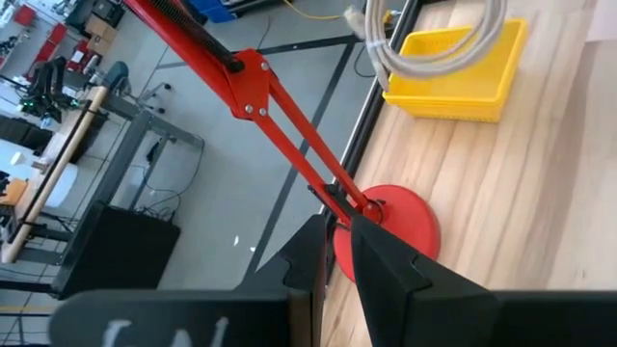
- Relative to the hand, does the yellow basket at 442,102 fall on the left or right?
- Right
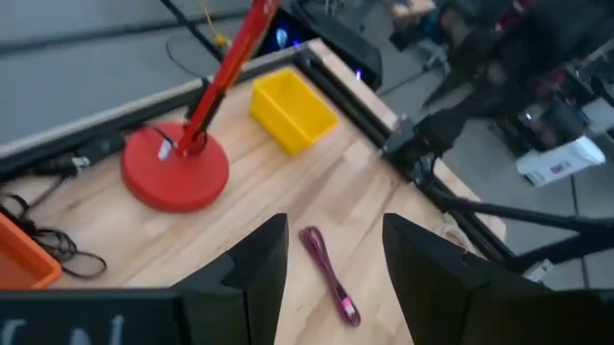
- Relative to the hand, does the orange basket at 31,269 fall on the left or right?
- Left
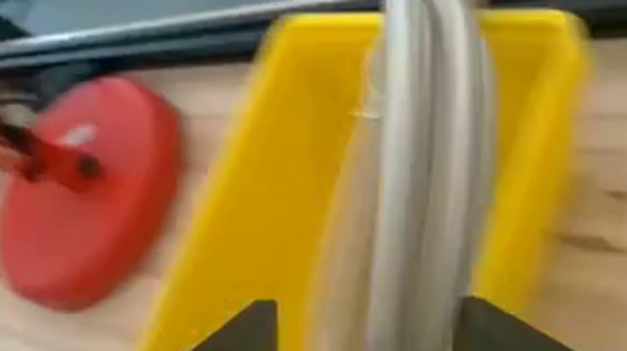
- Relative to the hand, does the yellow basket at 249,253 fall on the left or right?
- Left
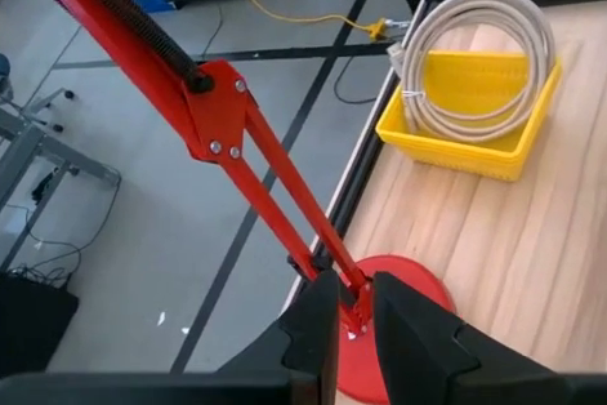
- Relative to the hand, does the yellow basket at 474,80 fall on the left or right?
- Right
